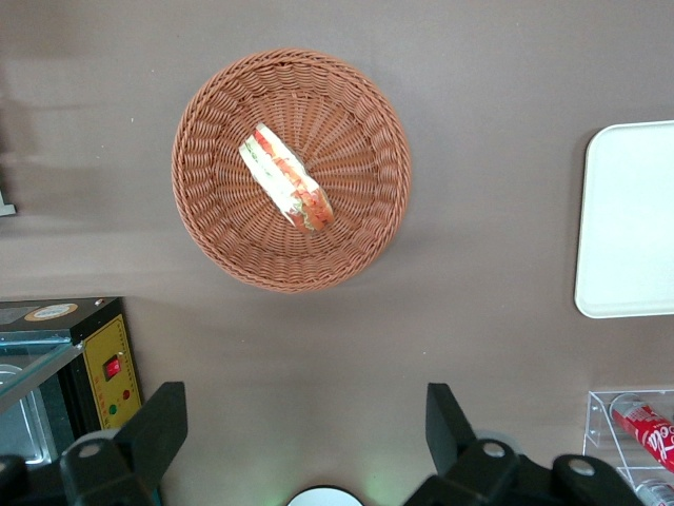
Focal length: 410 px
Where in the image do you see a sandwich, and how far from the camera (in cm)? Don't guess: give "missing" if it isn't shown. <288, 177>, 44 cm
